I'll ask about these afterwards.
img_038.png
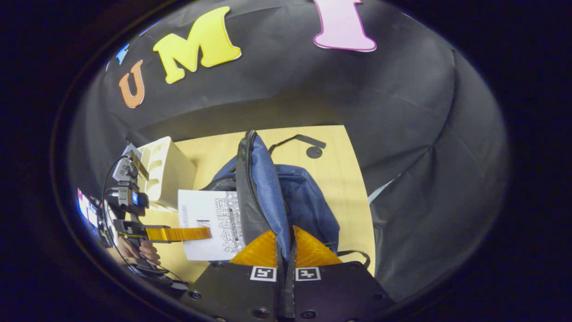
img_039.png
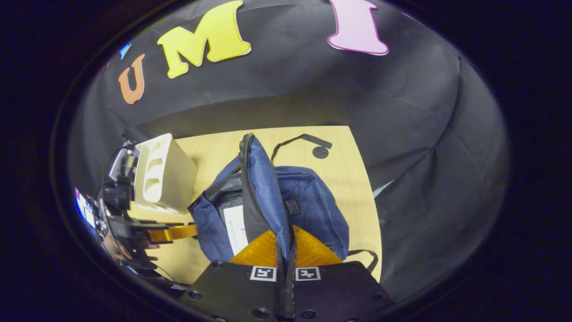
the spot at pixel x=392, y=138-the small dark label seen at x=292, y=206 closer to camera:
The small dark label seen at x=292, y=206
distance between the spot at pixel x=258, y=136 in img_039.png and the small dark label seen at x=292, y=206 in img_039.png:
0.369 meters
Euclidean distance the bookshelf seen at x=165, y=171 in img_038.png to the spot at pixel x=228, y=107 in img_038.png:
0.336 meters
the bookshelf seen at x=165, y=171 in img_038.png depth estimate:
0.363 meters
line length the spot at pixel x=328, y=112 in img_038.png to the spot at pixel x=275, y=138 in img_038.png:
0.237 meters
